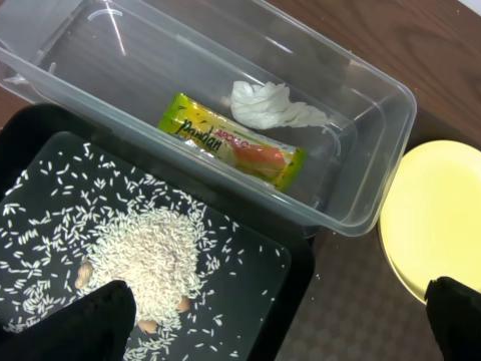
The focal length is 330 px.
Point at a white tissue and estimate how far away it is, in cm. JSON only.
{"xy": [263, 109], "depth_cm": 30.3}
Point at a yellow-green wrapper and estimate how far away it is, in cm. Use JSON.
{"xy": [270, 159], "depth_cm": 31.0}
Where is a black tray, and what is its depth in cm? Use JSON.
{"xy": [45, 134], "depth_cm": 28.1}
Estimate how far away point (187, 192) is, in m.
0.303
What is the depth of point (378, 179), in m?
0.246
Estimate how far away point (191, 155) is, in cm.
22.3
